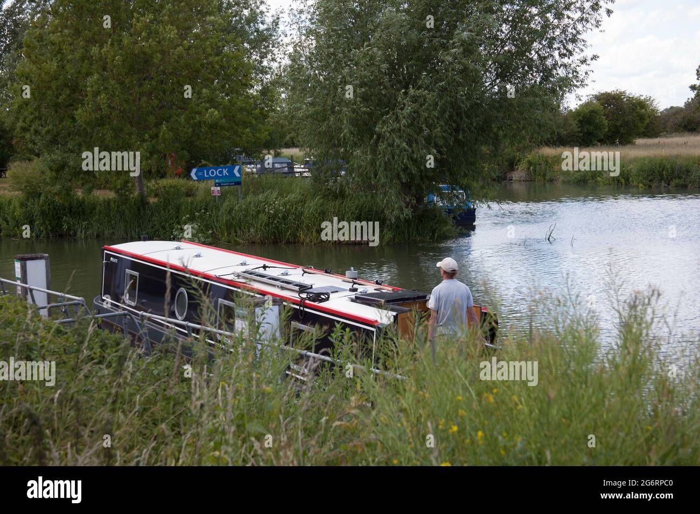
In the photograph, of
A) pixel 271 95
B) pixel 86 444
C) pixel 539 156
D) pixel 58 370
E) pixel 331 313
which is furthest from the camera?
pixel 539 156

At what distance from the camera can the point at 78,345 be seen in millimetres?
5867

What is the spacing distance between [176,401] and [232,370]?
760 millimetres

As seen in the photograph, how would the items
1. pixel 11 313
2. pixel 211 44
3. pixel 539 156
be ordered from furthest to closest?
1. pixel 539 156
2. pixel 211 44
3. pixel 11 313

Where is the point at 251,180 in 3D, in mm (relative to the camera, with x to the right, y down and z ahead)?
(-4284, -3345, 30500)

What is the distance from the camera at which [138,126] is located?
93.2ft

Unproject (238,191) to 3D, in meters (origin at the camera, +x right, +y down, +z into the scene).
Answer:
(-4.59, -2.69, 28.75)

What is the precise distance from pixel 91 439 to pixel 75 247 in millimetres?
24862

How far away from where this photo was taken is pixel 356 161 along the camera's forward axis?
23641 mm

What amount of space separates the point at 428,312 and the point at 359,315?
0.91 metres

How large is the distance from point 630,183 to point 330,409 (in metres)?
45.9

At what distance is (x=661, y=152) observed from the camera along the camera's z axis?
49.1 meters

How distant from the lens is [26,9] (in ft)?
188

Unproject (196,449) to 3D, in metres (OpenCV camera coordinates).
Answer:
(-0.92, 1.16, 4.19)

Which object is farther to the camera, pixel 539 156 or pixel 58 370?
pixel 539 156

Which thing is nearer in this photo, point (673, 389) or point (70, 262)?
point (673, 389)

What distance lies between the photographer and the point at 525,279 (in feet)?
58.3

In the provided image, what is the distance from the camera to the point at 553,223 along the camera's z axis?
28219 mm

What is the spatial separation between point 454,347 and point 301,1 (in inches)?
966

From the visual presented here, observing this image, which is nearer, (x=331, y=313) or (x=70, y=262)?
(x=331, y=313)

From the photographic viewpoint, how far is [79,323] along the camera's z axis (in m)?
5.82

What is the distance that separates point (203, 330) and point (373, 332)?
10.7ft

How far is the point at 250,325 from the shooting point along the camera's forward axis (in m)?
5.46
